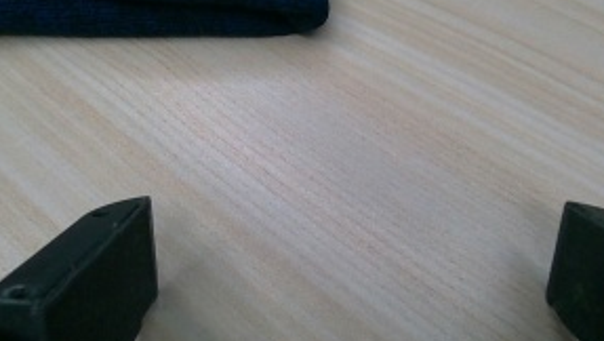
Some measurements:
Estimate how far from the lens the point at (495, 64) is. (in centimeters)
13.5 cm
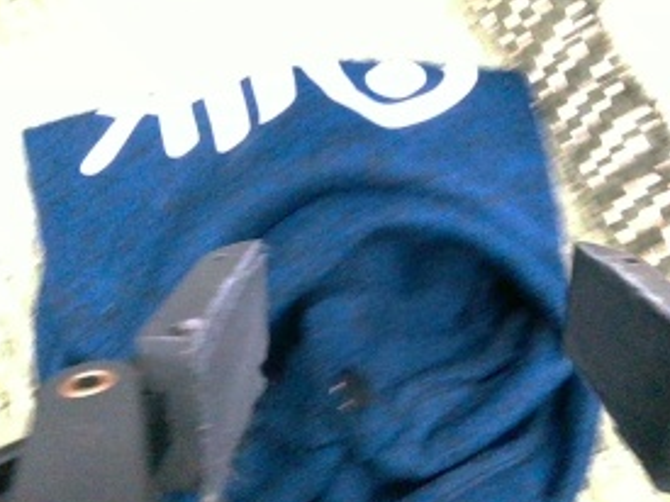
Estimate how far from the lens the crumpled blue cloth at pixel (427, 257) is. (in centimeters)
18.5 cm
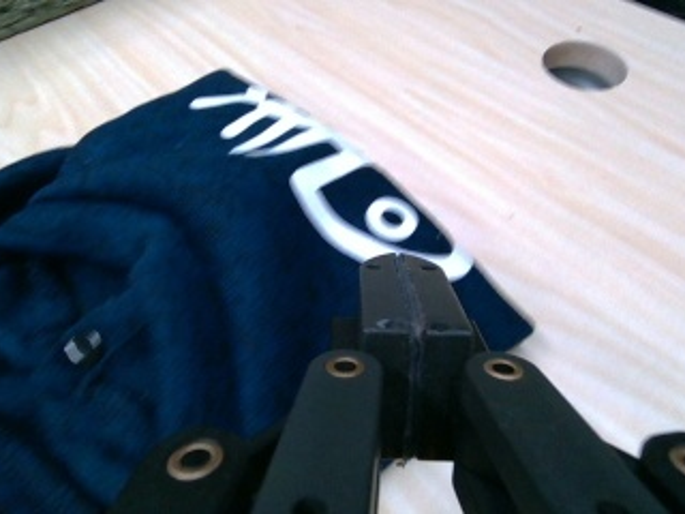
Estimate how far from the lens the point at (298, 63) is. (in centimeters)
29.2 cm
